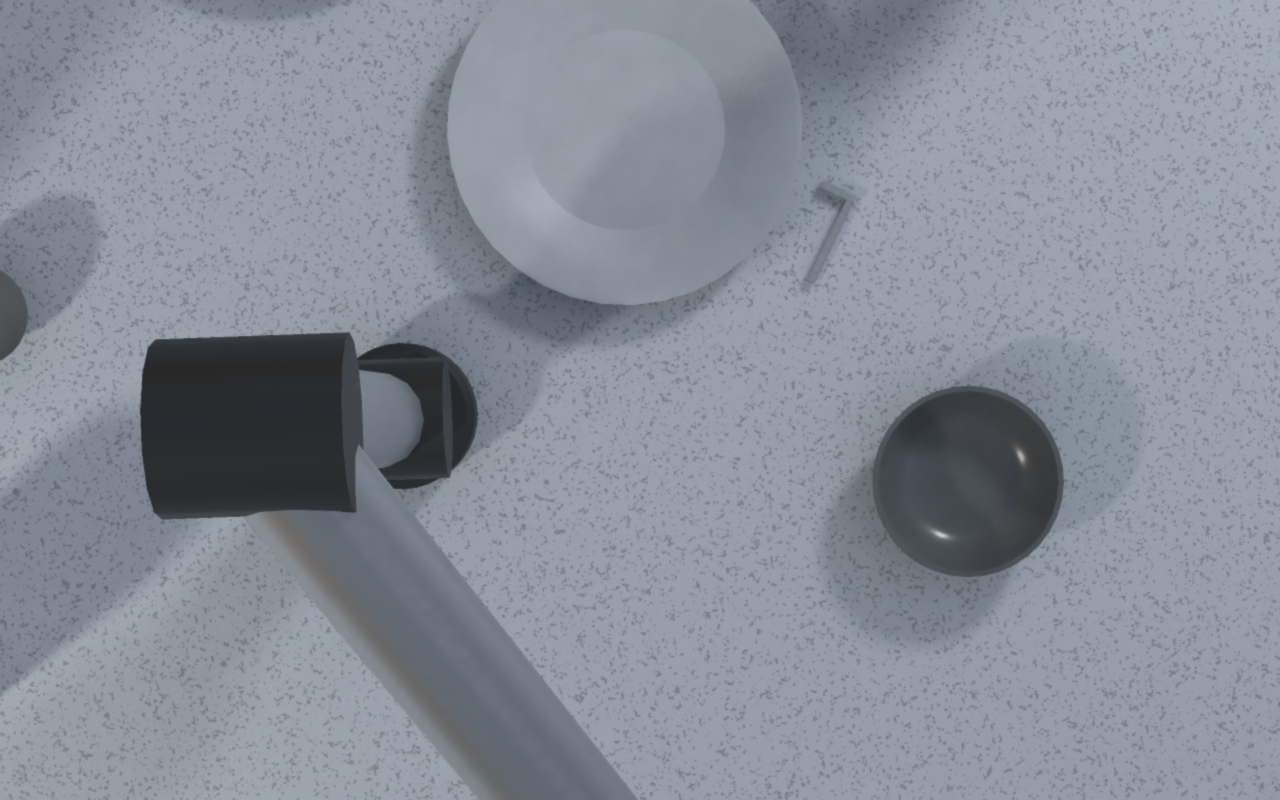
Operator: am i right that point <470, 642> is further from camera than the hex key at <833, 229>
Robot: nope
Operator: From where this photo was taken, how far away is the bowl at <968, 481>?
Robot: 1.39 meters
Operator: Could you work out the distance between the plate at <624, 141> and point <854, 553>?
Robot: 0.26 meters
